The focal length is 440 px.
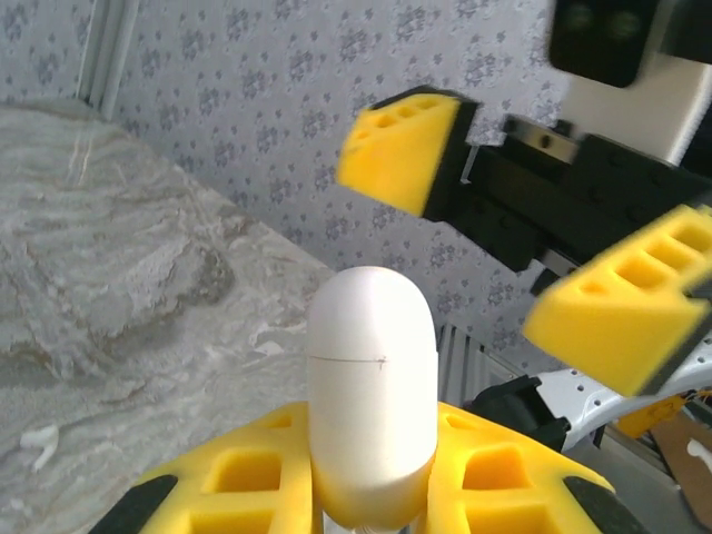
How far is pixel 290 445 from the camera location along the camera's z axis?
7.1cm

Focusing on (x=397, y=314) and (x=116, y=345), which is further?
(x=116, y=345)

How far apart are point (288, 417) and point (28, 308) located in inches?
16.52

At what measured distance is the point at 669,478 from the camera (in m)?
0.741

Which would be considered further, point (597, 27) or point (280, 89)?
point (280, 89)

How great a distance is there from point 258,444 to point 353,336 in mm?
25

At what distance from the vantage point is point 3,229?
0.438 m

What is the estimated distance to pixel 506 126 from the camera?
209 millimetres

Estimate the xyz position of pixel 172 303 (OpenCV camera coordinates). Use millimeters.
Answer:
(-208, 39, 480)

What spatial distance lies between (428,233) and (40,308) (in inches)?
20.58

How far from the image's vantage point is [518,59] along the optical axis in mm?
590

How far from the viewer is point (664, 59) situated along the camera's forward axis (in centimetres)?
14.9

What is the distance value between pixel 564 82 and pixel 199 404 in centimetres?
59.9

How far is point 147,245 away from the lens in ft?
1.736

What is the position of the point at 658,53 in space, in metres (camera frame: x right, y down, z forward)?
(0.101, -0.073, 0.148)

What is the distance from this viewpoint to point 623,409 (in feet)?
1.362

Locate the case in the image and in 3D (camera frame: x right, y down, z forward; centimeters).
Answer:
(371, 378), at (0.1, 1.6, 6.3)

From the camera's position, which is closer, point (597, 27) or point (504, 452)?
point (504, 452)
